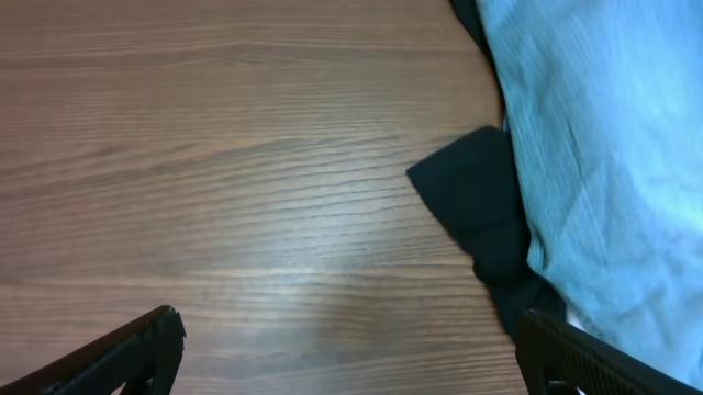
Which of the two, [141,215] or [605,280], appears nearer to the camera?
[605,280]

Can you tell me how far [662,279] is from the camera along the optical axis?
0.866ft

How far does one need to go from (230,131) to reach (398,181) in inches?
6.53

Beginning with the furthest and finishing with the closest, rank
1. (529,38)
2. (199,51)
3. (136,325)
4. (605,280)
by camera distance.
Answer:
(199,51)
(529,38)
(605,280)
(136,325)

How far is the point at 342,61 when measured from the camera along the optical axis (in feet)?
1.152

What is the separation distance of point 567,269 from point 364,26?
0.286 meters

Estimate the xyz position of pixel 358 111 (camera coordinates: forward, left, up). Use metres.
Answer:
(0.343, -0.010, 0.082)

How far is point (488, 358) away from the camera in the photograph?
1.009ft

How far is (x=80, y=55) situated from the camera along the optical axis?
1.143 feet

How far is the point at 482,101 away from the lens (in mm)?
346

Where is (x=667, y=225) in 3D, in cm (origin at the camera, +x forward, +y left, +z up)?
(26.1, -23.6, -2.2)

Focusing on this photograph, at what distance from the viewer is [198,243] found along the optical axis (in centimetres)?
32.1

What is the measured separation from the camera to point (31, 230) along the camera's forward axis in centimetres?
32.0

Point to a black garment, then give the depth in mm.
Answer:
[478,209], 318 mm

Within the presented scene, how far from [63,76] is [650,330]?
55.8cm

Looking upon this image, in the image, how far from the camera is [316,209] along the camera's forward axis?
0.327m

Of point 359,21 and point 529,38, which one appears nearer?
point 529,38

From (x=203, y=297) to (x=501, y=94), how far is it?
33.7 centimetres
